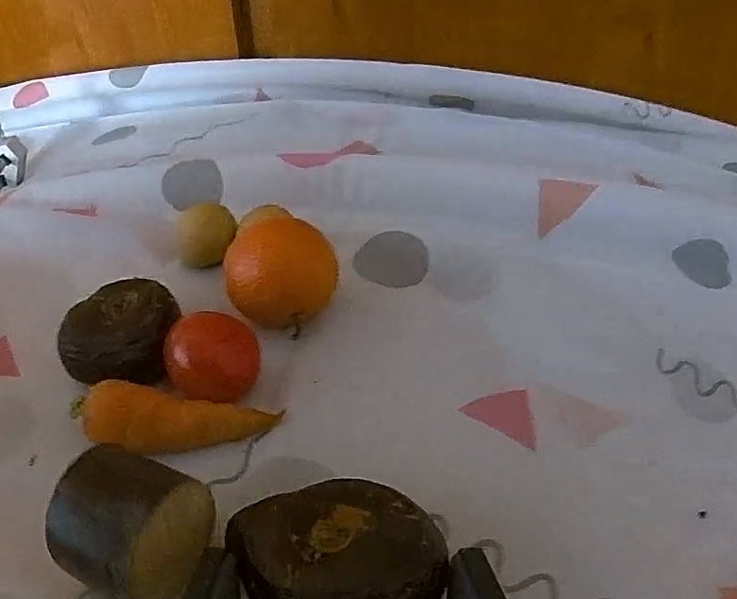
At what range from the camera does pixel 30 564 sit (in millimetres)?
126

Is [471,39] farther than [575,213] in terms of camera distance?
Yes

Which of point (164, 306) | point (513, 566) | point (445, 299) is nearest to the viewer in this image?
point (513, 566)

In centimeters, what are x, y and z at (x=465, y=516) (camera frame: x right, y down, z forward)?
(2.6, 5.7, 14.6)

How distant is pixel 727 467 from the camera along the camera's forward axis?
157 mm

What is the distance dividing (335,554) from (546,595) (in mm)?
60

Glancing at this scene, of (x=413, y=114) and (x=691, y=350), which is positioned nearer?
(x=691, y=350)

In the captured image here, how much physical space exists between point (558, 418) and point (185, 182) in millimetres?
191

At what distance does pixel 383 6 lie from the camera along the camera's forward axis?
352mm

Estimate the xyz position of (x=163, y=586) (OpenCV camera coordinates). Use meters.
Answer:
(-0.045, 0.062, 0.110)

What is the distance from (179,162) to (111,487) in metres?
0.18

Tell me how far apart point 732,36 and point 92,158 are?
0.42 meters

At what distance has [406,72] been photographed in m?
0.36

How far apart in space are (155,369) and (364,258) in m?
0.10

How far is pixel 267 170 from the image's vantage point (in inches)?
9.94

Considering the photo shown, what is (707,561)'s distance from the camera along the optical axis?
5.17 inches

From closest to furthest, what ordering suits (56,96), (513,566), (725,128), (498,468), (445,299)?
(513,566) < (498,468) < (445,299) < (725,128) < (56,96)

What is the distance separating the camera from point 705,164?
12.23 inches

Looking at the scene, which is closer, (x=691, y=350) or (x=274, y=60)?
(x=691, y=350)

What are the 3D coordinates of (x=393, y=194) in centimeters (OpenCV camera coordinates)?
(1.1, -4.5, 24.7)

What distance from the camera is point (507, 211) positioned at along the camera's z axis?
241mm

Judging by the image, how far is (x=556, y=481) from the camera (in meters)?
0.15

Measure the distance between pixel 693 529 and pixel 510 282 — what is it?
11.7 centimetres
